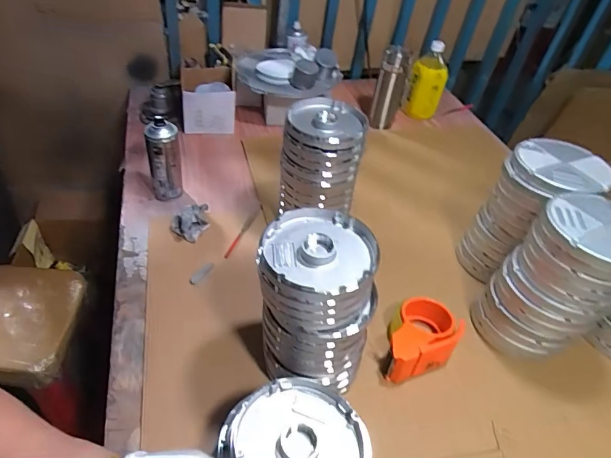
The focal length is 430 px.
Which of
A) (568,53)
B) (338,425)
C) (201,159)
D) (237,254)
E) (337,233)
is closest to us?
(338,425)

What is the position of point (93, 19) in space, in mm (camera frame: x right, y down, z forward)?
(-573, -566, 1115)

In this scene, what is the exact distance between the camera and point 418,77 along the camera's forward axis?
3.769 feet

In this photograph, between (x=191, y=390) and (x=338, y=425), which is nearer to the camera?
(x=338, y=425)

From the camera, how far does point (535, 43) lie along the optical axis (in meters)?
1.530

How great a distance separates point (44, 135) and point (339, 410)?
3.938 feet

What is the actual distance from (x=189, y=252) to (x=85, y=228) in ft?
2.206

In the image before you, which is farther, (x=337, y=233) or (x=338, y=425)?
(x=337, y=233)

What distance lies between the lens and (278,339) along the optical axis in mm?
559

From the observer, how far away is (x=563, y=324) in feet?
2.079

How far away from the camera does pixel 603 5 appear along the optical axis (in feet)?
4.715

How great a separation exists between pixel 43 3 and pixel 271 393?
1.243 meters

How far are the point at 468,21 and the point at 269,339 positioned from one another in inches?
50.10

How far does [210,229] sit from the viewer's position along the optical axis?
0.801 meters

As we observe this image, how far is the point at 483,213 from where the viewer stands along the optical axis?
0.789m

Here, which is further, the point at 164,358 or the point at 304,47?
the point at 304,47

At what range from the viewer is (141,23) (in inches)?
41.41

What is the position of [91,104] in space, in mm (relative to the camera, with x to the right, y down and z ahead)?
(-613, -357, 1183)

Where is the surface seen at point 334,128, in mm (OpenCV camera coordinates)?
(45, -163, 712)

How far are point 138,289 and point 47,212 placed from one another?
0.750 meters

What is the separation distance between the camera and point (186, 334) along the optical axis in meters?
0.659

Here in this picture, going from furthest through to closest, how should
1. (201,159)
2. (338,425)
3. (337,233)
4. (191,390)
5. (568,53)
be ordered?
(568,53)
(201,159)
(191,390)
(337,233)
(338,425)

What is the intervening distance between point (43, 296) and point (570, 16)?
1.709m
